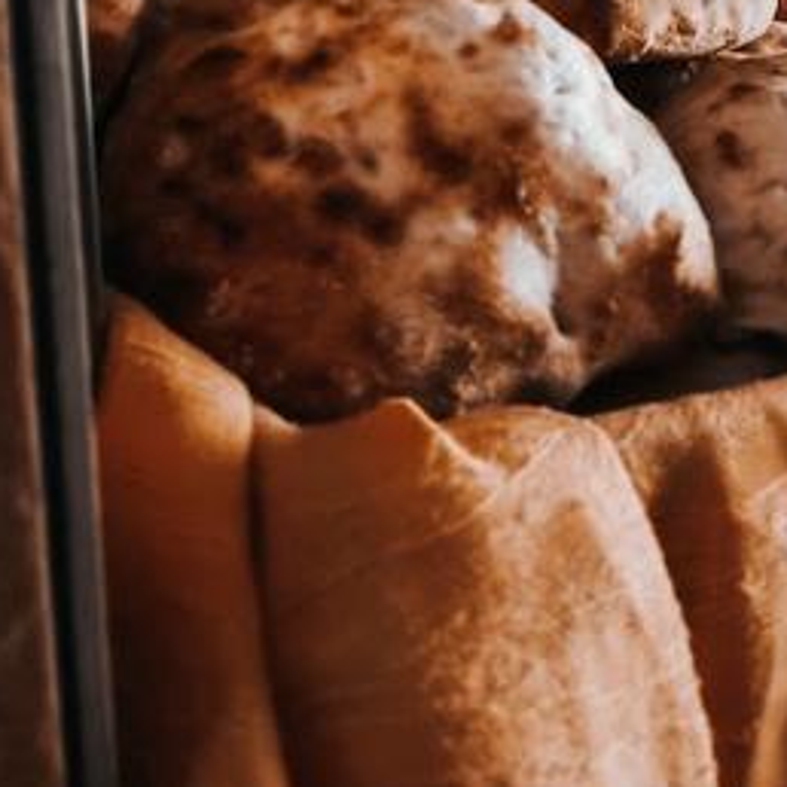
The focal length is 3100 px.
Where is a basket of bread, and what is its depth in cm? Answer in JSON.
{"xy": [562, 132], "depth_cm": 92.1}
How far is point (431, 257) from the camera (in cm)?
89.1
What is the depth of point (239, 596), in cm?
83.3
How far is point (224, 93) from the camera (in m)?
0.91
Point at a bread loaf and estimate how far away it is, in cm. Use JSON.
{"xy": [398, 193], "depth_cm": 89.7}
